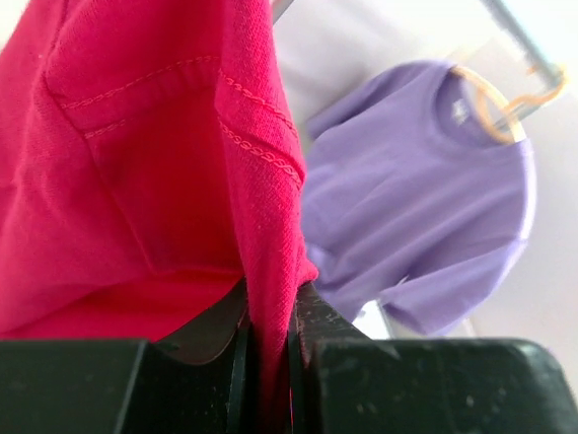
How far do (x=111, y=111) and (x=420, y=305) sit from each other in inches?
21.03

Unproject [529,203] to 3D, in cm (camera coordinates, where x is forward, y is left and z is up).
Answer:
(52.9, -32.5, 1.8)

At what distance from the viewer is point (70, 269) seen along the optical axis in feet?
0.547

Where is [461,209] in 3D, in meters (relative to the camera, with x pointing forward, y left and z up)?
(0.586, -0.257, 0.011)

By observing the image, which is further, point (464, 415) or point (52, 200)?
point (52, 200)

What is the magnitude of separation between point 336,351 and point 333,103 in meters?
0.857

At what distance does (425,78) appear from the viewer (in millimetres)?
688

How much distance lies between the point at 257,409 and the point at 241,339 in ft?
0.070

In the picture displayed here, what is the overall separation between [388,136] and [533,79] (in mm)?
245

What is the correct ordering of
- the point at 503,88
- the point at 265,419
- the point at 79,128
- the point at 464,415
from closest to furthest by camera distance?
the point at 464,415
the point at 265,419
the point at 79,128
the point at 503,88

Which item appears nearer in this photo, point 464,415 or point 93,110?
point 464,415

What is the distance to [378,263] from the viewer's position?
0.671 metres

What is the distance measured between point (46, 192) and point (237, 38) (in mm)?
108

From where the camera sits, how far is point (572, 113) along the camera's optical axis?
689 mm

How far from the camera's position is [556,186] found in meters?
0.693

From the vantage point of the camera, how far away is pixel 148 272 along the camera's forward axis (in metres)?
0.175

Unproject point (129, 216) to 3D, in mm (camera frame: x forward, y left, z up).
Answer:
(169, 68, 0)

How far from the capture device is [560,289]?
672 mm

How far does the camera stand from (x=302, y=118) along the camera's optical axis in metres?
0.861

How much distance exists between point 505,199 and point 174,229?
51.5 centimetres

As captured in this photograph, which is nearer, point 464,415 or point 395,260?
point 464,415

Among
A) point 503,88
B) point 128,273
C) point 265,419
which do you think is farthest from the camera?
point 503,88

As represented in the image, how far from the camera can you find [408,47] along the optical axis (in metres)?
0.776
